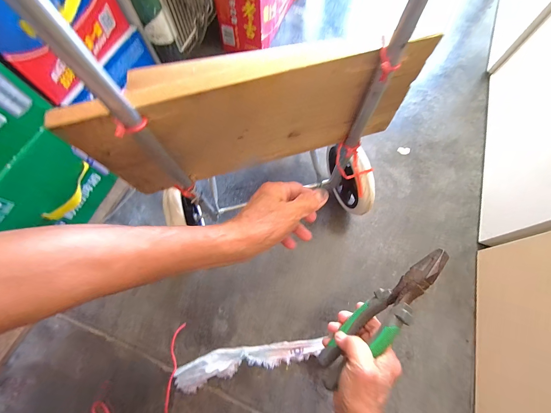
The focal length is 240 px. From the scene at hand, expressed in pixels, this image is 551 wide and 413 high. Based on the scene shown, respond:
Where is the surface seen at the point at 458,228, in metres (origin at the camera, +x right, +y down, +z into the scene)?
(0.366, 0.044, 0.476)

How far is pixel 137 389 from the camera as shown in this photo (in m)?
0.389

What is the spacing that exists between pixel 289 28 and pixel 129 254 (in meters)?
0.863

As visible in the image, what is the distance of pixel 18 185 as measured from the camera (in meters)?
0.348

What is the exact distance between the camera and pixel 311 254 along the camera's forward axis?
467 millimetres

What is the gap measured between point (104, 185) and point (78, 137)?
0.334 meters

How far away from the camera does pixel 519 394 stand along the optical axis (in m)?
0.307

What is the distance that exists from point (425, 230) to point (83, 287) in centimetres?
53.8

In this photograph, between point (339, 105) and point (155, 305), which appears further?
point (155, 305)

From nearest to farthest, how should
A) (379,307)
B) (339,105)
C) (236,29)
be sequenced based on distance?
(339,105), (379,307), (236,29)

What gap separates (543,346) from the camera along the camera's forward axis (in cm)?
30.0

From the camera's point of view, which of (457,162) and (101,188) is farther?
(457,162)

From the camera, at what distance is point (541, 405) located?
0.282 m

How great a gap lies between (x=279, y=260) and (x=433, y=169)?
15.68 inches

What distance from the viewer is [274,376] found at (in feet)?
1.282

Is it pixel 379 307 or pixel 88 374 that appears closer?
pixel 379 307

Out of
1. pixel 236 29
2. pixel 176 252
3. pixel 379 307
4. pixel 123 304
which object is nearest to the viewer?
pixel 176 252

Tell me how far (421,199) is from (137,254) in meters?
0.529

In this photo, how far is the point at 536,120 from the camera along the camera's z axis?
0.447 meters

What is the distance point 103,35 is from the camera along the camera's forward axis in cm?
40.3

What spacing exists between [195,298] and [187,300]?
1.5cm

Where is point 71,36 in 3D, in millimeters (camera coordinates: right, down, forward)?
(-113, -95, 132)

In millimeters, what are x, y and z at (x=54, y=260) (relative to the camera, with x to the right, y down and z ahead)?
(-144, 35, 155)
